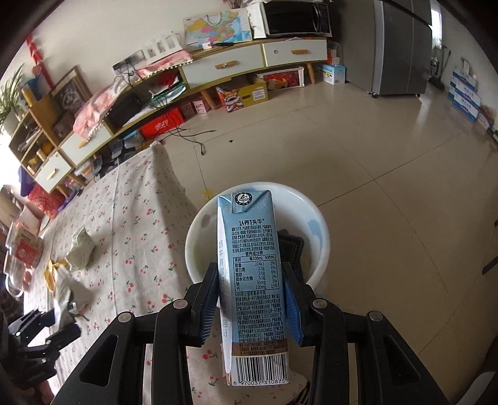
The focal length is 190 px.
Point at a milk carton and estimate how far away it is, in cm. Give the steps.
Location: (254, 274)
Endpoints: (219, 290), (283, 285)
Size in pixels = √((283 - 219)² + (290 - 285)²) = 64 px
Real size ≈ 3.2 cm
Depth = focal length × real size / size in pixels = 190 × 3.2 / 64 = 9.5 cm
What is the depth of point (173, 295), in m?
0.210
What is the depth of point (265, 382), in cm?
6.6
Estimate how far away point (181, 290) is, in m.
0.214
